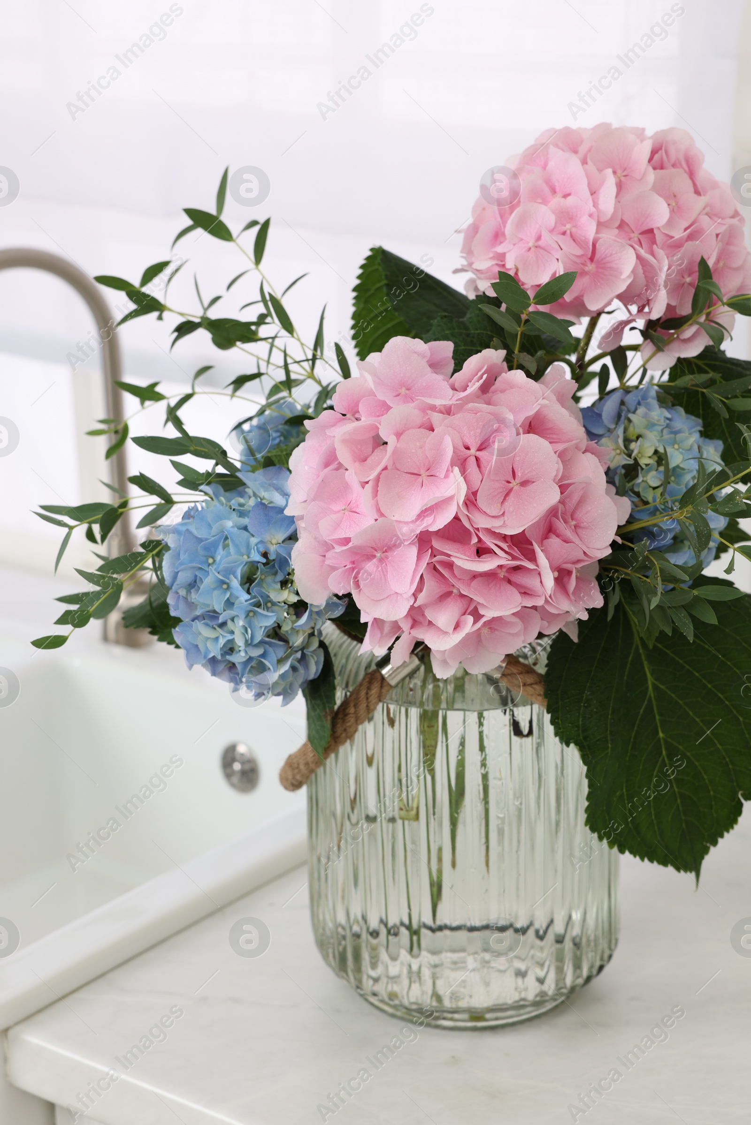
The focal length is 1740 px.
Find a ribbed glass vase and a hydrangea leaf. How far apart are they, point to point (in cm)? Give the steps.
Ribbed glass vase: at (456, 855), depth ≈ 91.3 cm
Hydrangea leaf: at (321, 703), depth ≈ 87.5 cm
Difference across the image ≈ 10.8 cm
Depth difference = 91.3 − 87.5 = 3.8 cm
Distance = √(difference across the image² + depth difference²) = √(10.8² + 3.8²) = 11.4 cm
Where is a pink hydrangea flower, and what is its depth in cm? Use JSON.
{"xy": [454, 504], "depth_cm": 75.8}
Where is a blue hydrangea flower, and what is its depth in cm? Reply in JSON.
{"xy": [243, 590], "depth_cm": 82.8}
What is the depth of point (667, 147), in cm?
85.4
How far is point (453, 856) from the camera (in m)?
0.913
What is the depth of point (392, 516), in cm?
76.8
